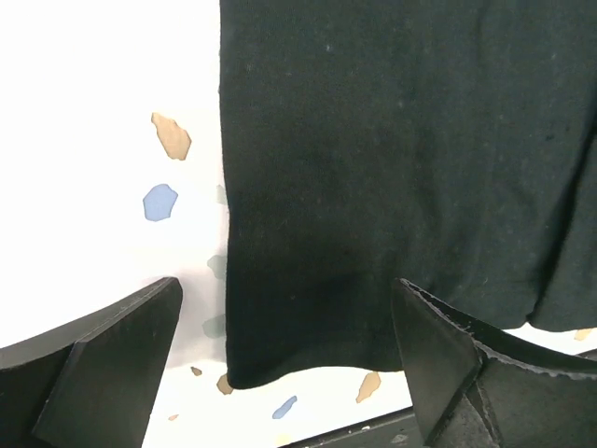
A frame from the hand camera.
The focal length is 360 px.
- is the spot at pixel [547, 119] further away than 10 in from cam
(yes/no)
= no
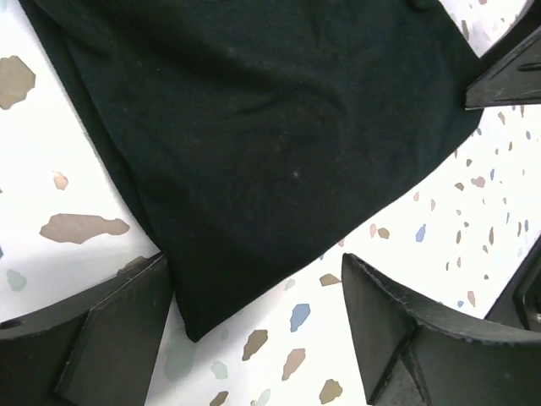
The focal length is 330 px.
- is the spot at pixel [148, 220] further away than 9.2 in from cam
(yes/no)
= no
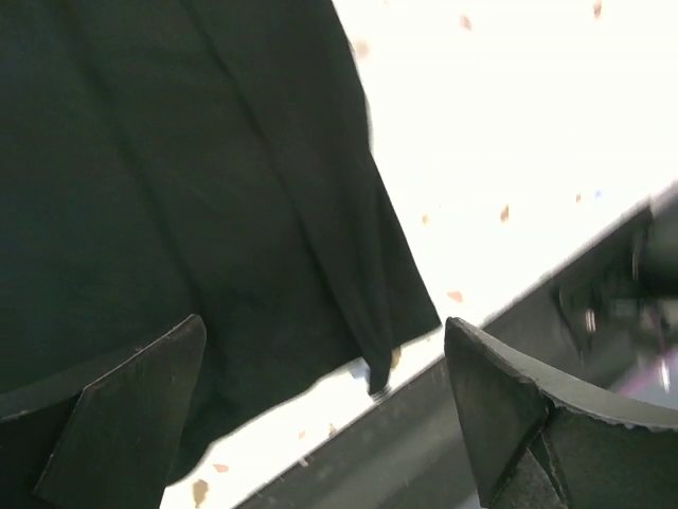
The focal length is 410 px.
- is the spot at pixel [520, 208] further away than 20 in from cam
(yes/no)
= no
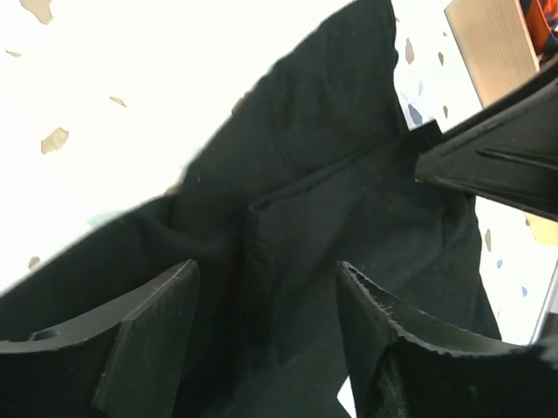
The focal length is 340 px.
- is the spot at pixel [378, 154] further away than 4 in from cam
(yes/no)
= yes
